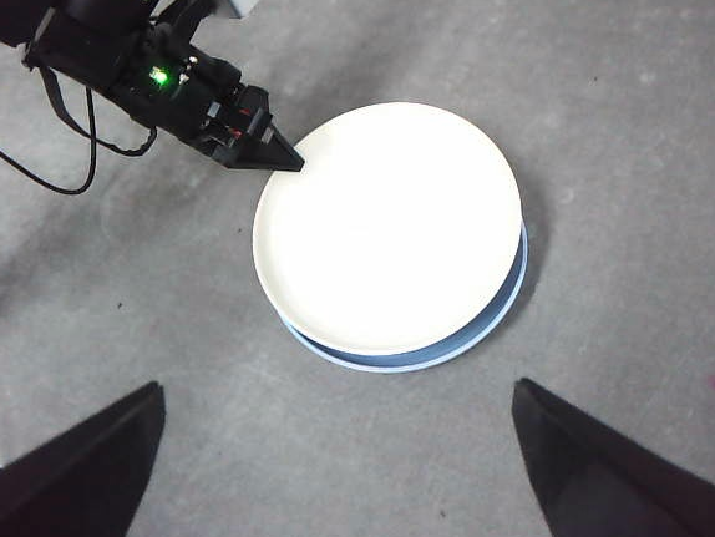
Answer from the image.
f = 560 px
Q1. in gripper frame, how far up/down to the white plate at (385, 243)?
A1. down: 2.7in

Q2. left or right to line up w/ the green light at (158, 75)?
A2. left

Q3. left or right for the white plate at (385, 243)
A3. right

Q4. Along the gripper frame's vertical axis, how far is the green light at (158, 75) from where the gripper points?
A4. up: 2.1in

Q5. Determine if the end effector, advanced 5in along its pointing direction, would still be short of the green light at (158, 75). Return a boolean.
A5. true

